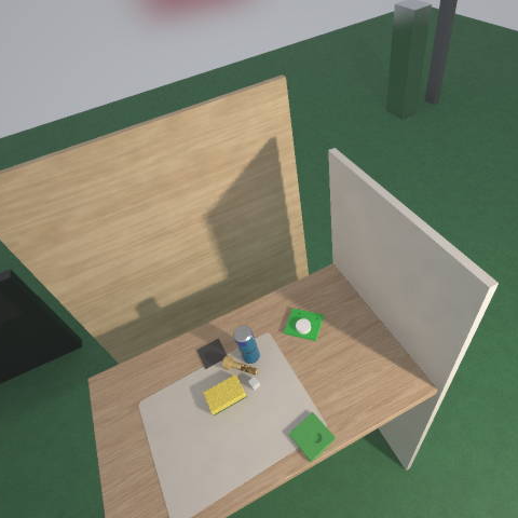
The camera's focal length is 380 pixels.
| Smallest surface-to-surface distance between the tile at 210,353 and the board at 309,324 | 18.2 centimetres |
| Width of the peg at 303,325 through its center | 4.5 centimetres |
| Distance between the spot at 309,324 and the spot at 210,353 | 31.0 centimetres |
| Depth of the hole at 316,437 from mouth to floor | 0.5 centimetres |
